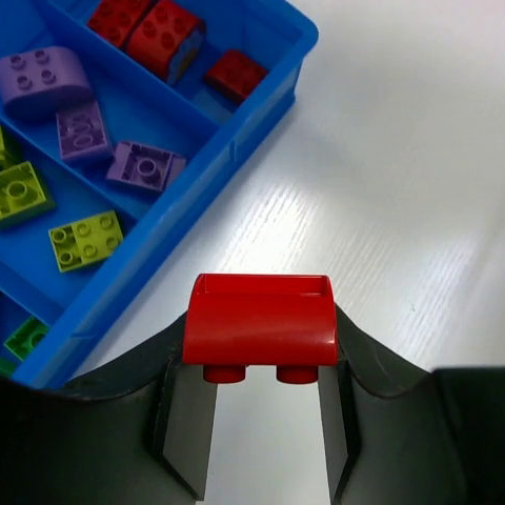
Along the horizontal axis of the image, is the green lego at pixel column 13, row 195 left or right of the blue tray at pixel column 185, row 118?
left
Considering only the image's vertical axis, to reach the blue tray at pixel column 185, row 118, which way does the green lego at pixel column 13, row 195 need to move?
up
Taking the green lego at pixel column 13, row 195 as the fixed target, in which direction, right or left, must the red lego at pixel column 164, row 42 travel within the frame?
left
Toward the red lego at pixel column 164, row 42 in the image: is the blue tray at pixel column 185, row 118 moved up or down?
up
width of the green brick at pixel column 83, row 242 less than 80 mm? Reply YES or NO.
YES
Which way must the green brick at pixel column 83, row 242 move to reach the red lego at pixel column 164, row 42, left or right?
right
